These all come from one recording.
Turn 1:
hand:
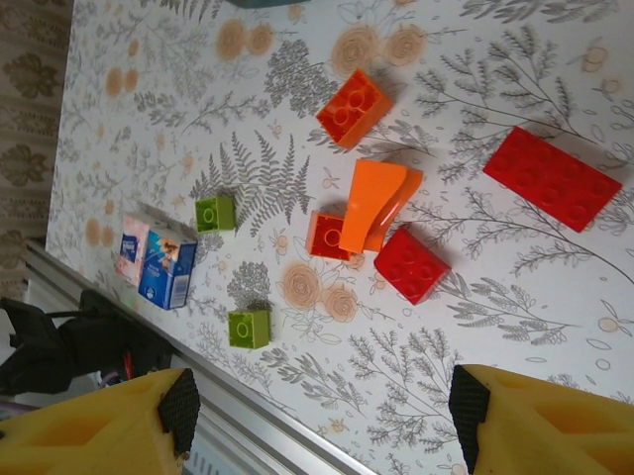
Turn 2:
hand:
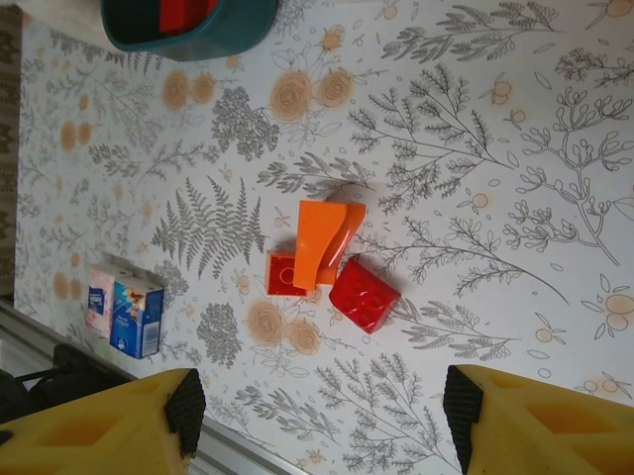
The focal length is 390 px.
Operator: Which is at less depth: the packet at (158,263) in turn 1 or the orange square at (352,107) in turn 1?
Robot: The orange square is nearer the lens.
